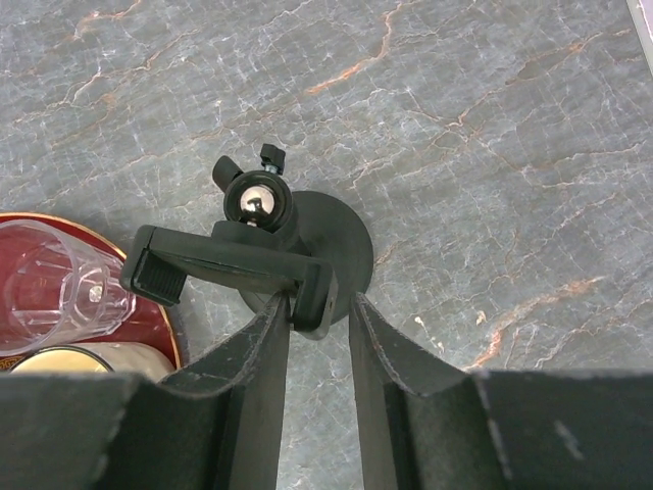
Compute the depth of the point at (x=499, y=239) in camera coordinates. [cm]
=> 32.0cm.
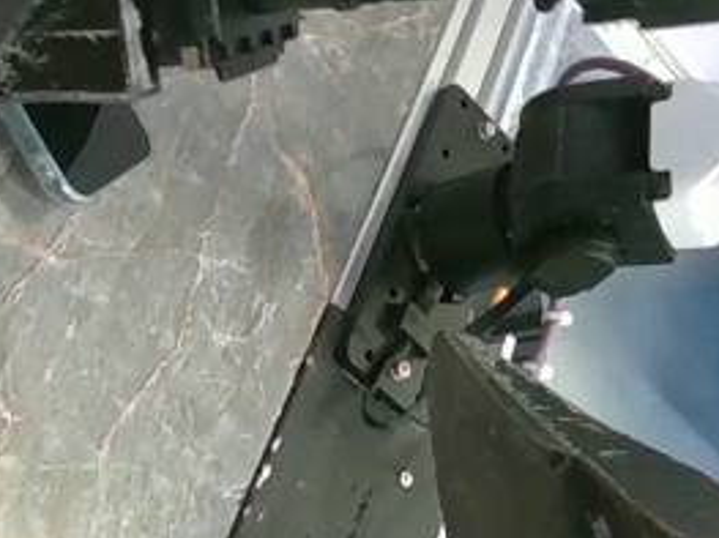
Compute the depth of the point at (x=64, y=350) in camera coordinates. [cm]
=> 43.5cm.
